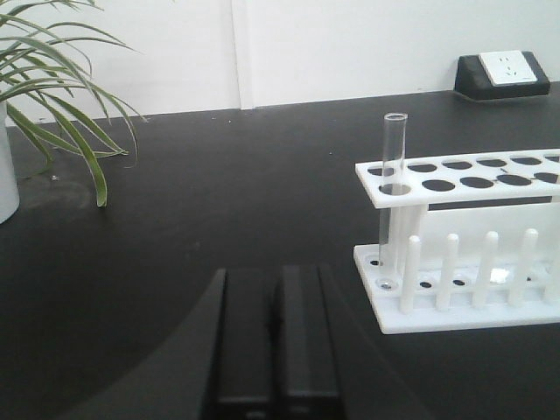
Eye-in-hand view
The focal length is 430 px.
Question: Which side of centre would the wall socket @ (506, 67) appear on in a copy of this photo wrongly mirrored left-to-right once, left or right?
[a] left
[b] right
Answer: [a] left

Question: If a robot sorting these two by position mixed up its rule and ordered them right-to-left instead of left-to-right, which comes first, the wider test tube @ (395, 120) or the wall socket @ (506, 67)?
[a] the wider test tube
[b] the wall socket
Answer: [b] the wall socket

Question: If one sentence says the wider test tube @ (395, 120) is not left of centre and another says the wider test tube @ (395, 120) is not right of centre, which sentence is wrong, the second or the first?
[a] the first
[b] the second
Answer: [b] the second

